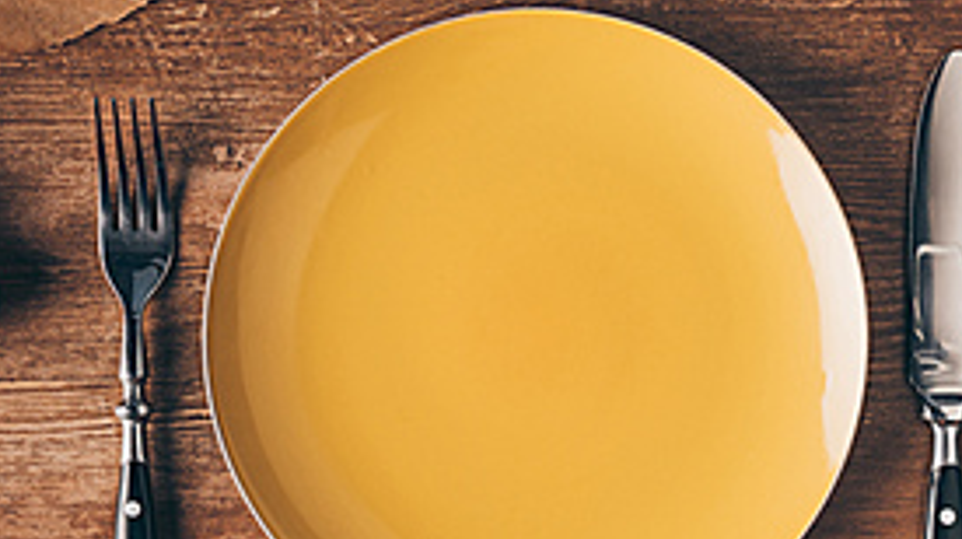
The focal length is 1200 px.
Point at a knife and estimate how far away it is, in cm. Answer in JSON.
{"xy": [942, 358], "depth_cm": 41.8}
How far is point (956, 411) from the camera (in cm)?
41.7
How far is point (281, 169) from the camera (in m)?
0.407
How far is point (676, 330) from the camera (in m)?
0.419
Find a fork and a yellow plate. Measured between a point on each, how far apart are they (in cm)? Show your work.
Fork: pixel (138, 281), depth ≈ 41.9 cm
Yellow plate: pixel (533, 341), depth ≈ 42.1 cm
Gap in the image plane ≈ 13.9 cm
Depth gap = 42.1 - 41.9 = 0.2 cm
Distance = √(gap in the image plane² + depth gap²) = √(13.9² + 0.2²) = 13.9 cm
